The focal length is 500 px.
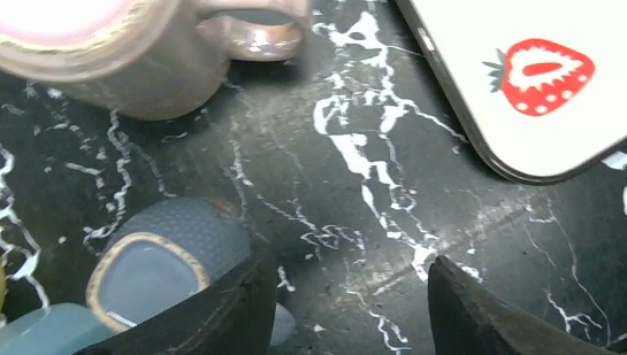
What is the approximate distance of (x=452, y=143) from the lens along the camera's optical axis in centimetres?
29.1

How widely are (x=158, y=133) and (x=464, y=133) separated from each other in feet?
0.576

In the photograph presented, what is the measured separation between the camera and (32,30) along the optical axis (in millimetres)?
172

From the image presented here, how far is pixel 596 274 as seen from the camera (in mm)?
292

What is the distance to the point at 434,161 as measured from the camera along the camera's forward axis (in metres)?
0.291

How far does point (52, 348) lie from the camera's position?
0.754 feet

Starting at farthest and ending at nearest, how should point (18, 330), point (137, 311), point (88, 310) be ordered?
point (88, 310), point (18, 330), point (137, 311)

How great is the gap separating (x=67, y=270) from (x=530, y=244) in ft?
0.884

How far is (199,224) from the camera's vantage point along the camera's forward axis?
0.736 ft

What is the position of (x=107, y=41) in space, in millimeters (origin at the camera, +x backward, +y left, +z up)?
(-172, 67, 44)

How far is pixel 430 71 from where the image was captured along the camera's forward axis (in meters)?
0.291

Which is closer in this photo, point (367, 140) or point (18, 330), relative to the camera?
point (18, 330)

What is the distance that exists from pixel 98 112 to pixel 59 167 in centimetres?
3.7

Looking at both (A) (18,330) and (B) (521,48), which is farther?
(B) (521,48)

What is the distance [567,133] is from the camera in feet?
0.938

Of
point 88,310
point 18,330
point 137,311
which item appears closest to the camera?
point 137,311

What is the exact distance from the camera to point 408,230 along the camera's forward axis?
29.0cm

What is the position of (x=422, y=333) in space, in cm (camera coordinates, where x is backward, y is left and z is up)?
(-29.0, -6.6, -9.4)

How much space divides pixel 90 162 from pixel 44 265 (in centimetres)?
6.3

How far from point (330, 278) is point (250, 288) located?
0.592ft

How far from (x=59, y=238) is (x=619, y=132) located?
328mm

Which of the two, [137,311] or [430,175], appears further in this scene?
[430,175]

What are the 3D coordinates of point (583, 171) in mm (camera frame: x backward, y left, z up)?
(-278, -159, 4)
